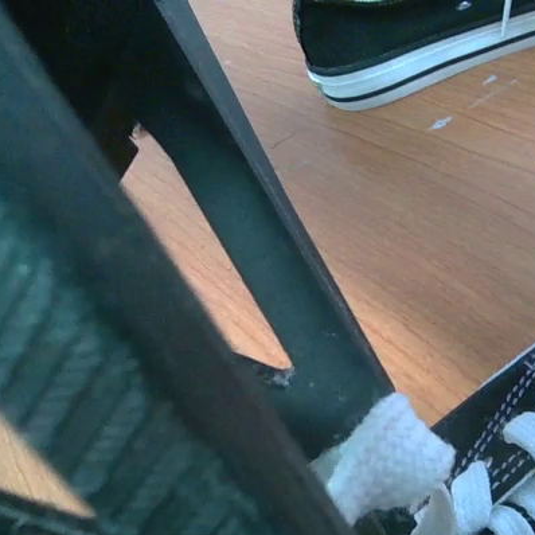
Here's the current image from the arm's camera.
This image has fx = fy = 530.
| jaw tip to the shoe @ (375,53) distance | 26 cm. |
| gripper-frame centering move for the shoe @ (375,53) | Right 3 cm, then up 8 cm. |
